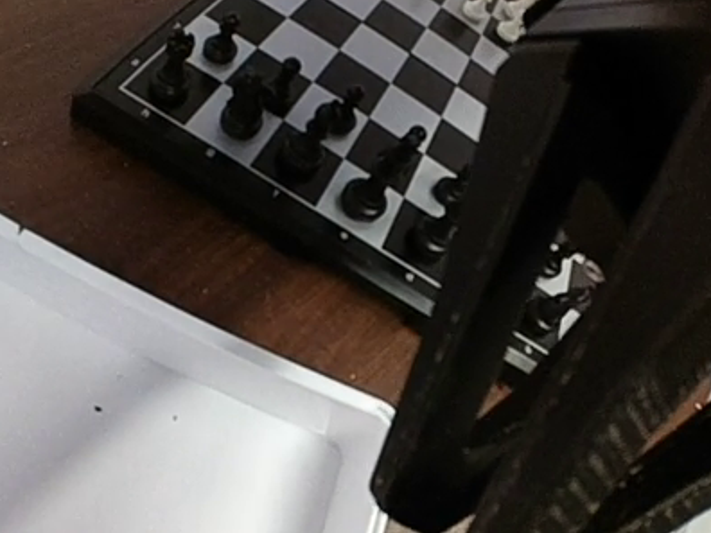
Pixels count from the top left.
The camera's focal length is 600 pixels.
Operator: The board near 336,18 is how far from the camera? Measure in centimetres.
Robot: 30.4
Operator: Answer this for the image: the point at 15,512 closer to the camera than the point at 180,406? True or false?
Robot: true
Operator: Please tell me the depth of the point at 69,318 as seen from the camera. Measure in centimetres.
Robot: 19.3
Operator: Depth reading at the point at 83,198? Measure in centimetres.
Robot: 21.9
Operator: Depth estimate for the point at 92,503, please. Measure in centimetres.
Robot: 17.0
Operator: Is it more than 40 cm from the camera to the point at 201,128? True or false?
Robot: false
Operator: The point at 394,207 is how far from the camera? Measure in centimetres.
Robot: 26.1
